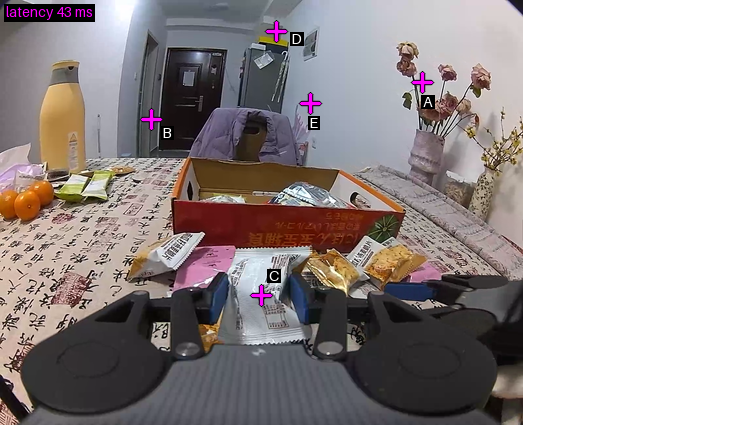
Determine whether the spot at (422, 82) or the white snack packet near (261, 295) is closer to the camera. Of the white snack packet near (261, 295) and the spot at (422, 82), the one nearer the lens is the white snack packet near (261, 295).
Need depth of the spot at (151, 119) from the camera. The z-distance from the camera to the spot at (151, 119) is 3.71 meters.
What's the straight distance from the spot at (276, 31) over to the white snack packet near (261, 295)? The distance from the spot at (276, 31) to the white snack packet near (261, 295) is 4.09 meters.
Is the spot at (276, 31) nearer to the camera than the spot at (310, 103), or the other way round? The nearer to the camera, of the spot at (310, 103) and the spot at (276, 31), is the spot at (310, 103).
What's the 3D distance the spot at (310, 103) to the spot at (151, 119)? The distance separating the spot at (310, 103) and the spot at (151, 119) is roughly 2.92 meters.
